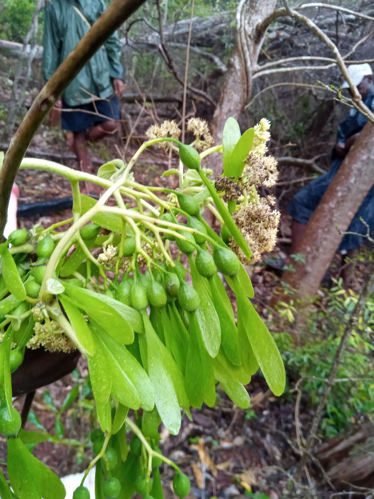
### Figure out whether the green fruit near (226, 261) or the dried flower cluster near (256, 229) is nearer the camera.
green fruit

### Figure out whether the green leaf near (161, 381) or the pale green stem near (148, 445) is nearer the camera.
green leaf

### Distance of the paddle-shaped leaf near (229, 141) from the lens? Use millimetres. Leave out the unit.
223

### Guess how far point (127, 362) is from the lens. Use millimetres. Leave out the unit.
202

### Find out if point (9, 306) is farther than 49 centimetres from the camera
nope

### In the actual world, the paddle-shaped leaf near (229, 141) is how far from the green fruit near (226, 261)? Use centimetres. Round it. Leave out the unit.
7

